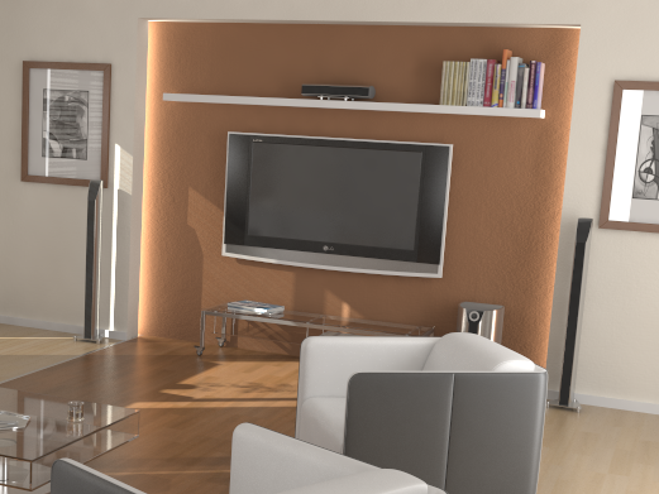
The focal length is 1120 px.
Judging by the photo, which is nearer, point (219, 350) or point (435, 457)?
point (435, 457)

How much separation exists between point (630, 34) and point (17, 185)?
4.43m

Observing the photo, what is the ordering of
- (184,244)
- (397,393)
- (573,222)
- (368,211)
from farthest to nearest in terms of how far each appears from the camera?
1. (184,244)
2. (368,211)
3. (573,222)
4. (397,393)

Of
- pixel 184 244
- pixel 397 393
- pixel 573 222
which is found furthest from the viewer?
pixel 184 244

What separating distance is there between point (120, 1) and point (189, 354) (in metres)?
2.53

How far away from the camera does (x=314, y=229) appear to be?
25.5ft

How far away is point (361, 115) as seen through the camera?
7713mm

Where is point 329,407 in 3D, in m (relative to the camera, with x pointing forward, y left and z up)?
(5.09, 0.00, -0.73)

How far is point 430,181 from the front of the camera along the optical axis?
7502 mm

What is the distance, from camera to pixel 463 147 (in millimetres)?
7512

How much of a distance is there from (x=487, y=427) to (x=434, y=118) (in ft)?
10.5

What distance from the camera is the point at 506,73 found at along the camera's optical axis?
23.7 ft

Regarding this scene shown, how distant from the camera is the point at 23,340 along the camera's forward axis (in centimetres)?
789

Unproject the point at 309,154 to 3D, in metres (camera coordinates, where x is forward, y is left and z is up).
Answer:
(7.75, 0.14, 0.63)

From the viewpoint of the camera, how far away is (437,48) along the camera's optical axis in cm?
751

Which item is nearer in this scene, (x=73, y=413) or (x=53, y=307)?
(x=73, y=413)

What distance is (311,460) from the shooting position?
3.46 metres

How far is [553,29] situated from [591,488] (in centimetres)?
312

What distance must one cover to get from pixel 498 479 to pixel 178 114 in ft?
13.9

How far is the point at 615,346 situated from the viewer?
23.2 ft

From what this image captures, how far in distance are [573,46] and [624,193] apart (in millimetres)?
1004

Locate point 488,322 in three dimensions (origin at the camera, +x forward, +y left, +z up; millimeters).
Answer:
(7242, -1009, -488)
